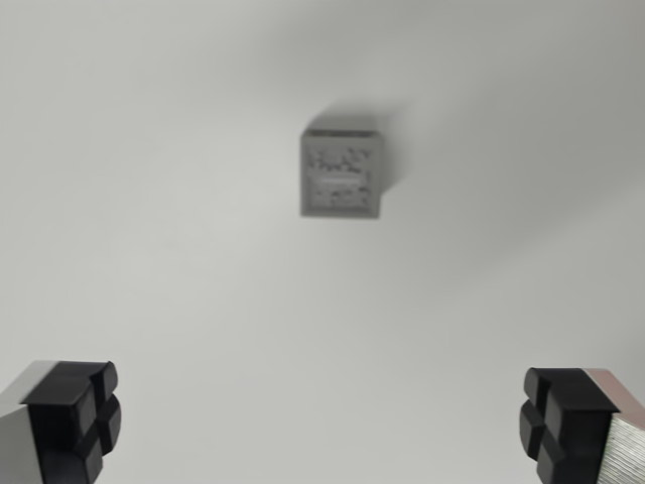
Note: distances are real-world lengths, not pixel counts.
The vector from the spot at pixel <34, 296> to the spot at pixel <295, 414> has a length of 0.241 meters.
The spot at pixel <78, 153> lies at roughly 0.388 meters from the camera.
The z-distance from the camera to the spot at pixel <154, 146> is 0.385 meters.
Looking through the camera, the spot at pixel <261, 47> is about 0.363 meters away.
